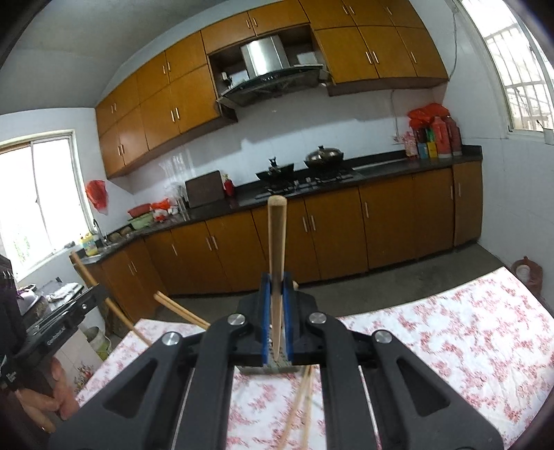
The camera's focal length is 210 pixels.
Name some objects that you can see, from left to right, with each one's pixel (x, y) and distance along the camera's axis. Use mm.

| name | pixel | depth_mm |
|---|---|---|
| red plastic bag | [96, 191] | 1609 |
| red plastic bag | [164, 204] | 2075 |
| dark cutting board | [207, 188] | 1981 |
| red bottle | [229, 187] | 1929 |
| range hood | [270, 74] | 1210 |
| black wok | [285, 172] | 1532 |
| gas stove | [309, 179] | 1516 |
| black wok | [333, 161] | 1452 |
| red plastic bag | [415, 124] | 1420 |
| red plastic bag | [433, 109] | 1265 |
| red bottle | [439, 128] | 1168 |

